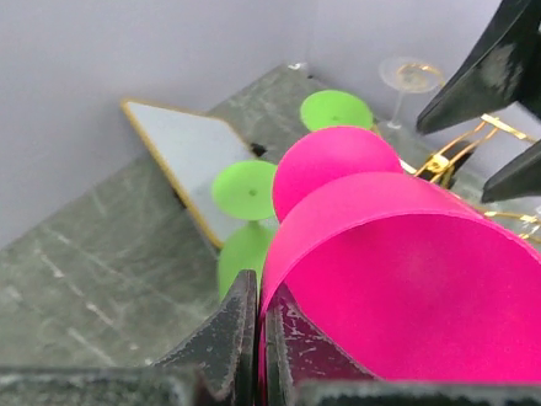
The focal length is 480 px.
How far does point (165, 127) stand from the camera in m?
0.69

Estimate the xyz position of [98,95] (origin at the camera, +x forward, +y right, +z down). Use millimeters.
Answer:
(662, -235, -147)

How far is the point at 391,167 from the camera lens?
258mm

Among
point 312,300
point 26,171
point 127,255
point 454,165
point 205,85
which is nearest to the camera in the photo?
point 312,300

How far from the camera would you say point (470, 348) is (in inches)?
6.16

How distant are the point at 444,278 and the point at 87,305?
56.6 cm

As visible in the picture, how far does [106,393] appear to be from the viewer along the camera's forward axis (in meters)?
0.03

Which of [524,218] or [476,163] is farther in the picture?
[476,163]

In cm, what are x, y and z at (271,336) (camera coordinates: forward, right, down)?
(9.4, 0.0, 2.6)

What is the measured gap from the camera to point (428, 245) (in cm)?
17.3

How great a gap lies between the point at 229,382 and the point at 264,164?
399 millimetres

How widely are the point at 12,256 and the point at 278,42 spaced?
595mm

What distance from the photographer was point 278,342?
9.0 centimetres

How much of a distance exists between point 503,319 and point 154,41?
643 mm

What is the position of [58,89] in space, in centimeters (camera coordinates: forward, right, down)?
(60.6, -26.7, -14.3)

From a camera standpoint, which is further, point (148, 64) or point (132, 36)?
point (148, 64)

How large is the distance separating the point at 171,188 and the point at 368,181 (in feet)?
2.15

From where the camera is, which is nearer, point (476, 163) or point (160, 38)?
point (160, 38)

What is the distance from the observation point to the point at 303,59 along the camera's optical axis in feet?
3.34

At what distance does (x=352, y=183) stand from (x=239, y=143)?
0.67 metres

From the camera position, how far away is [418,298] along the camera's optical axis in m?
0.18

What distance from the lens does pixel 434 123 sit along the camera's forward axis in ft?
1.00

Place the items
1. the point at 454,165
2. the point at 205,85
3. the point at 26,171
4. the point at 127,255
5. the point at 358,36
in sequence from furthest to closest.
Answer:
the point at 358,36 > the point at 205,85 > the point at 127,255 > the point at 26,171 > the point at 454,165
